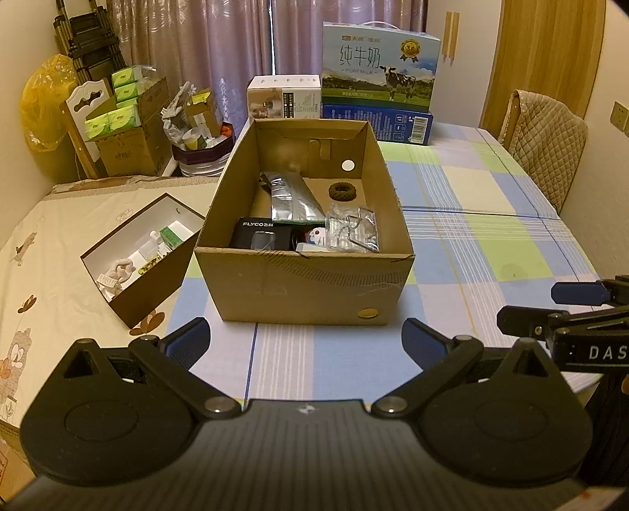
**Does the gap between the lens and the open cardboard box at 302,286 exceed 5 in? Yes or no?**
Yes.

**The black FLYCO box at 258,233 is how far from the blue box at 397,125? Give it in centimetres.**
Close to 49.9 cm.

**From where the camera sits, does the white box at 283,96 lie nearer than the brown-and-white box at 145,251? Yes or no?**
Yes.

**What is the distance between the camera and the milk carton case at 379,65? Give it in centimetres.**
56.9 cm.

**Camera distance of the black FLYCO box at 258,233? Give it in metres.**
The black FLYCO box at 258,233 sits about 0.408 m away.

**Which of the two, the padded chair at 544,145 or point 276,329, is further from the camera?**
The padded chair at 544,145 is the farther one.

